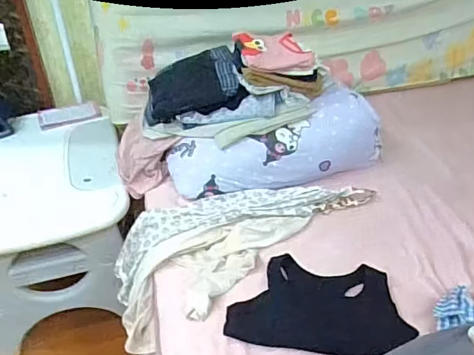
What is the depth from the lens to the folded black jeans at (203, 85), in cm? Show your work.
Opposite edges: (145, 118), (248, 92)
Physical size across the view ≈ 28.4 cm
Apparent size = √((248 - 145)² + (118 - 92)²) = 106 px
Focal length ≈ 470 px
Distance = focal length × physical size / apparent size = 470 × 28.4 / 106 = 125.9 cm
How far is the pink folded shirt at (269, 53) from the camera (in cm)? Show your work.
Opposite edges: (240, 55), (315, 55)
Physical size across the view ≈ 19.3 cm
Apparent size = 315 - 240 = 75 px
Distance = focal length × physical size / apparent size = 470 × 19.3 / 75 = 120.9 cm
